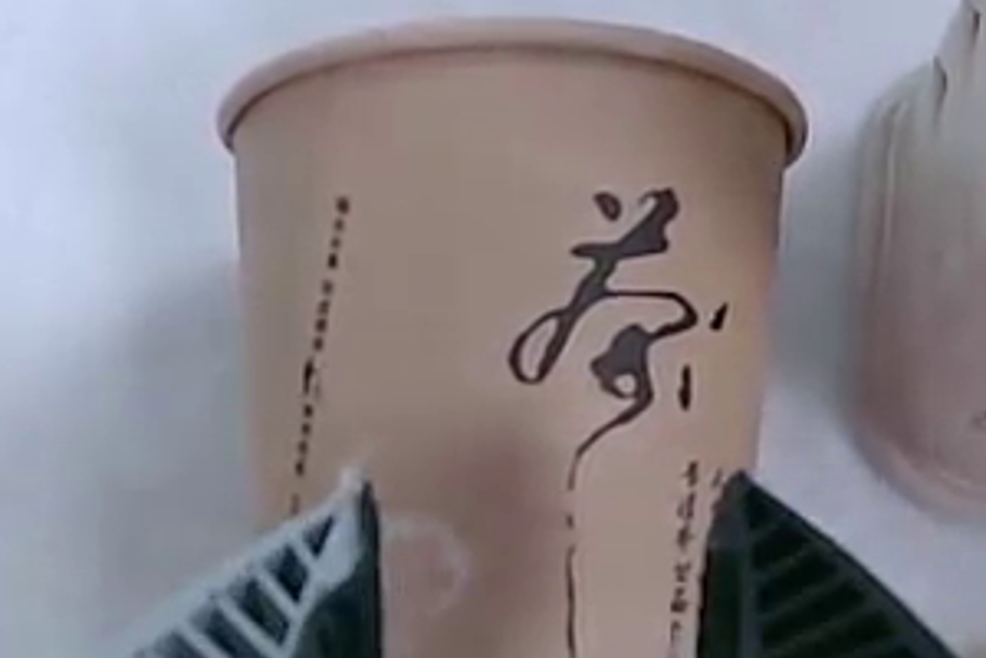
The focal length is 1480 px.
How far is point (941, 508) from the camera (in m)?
0.21
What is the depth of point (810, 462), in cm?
21.4
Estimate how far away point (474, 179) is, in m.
0.14
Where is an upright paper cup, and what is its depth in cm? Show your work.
Position in the image: (511, 287)
Endpoints: (251, 444), (757, 444)
Apparent span = 757 - 251 = 506 px
Actual span ~ 5.2 cm
Distance from the camera = focal length * actual span / apparent span = 1480 * 5.2 / 506 = 15.2 cm
